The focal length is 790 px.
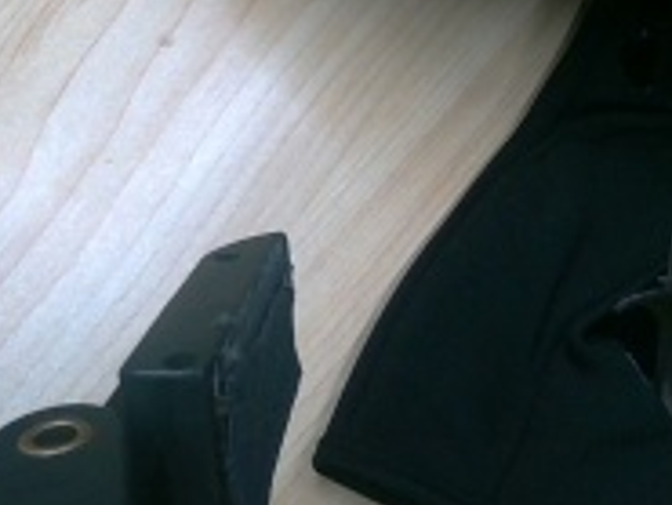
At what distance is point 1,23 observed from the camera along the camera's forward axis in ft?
0.747

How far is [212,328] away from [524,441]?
0.107 metres

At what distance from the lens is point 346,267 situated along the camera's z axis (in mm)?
204

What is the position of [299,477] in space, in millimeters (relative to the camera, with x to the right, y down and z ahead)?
(-8, 52, 179)

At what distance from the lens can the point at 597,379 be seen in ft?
0.591

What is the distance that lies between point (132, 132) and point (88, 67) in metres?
0.024

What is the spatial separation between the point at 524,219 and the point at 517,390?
0.047 meters

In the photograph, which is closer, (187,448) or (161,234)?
(187,448)

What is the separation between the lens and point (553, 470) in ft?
0.554

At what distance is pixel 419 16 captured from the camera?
24.5 cm

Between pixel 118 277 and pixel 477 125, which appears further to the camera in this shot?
pixel 477 125

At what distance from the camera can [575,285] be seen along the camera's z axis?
0.193 meters

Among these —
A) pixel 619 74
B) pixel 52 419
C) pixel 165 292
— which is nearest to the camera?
pixel 52 419

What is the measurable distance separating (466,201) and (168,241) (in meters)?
0.077

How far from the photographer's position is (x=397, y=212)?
0.213 metres

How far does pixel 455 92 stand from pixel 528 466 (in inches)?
4.50

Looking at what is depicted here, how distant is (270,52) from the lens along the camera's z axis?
233 millimetres

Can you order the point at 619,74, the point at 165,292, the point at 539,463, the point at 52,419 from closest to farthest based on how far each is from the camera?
1. the point at 52,419
2. the point at 539,463
3. the point at 165,292
4. the point at 619,74

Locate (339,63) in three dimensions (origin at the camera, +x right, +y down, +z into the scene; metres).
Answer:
(0.002, -0.054, 0.233)

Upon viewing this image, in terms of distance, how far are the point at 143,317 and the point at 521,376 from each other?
3.58 inches

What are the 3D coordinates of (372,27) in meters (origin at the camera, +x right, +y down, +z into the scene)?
(0.012, -0.067, 0.241)

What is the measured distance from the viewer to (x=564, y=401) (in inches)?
6.98

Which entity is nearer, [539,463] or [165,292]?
[539,463]
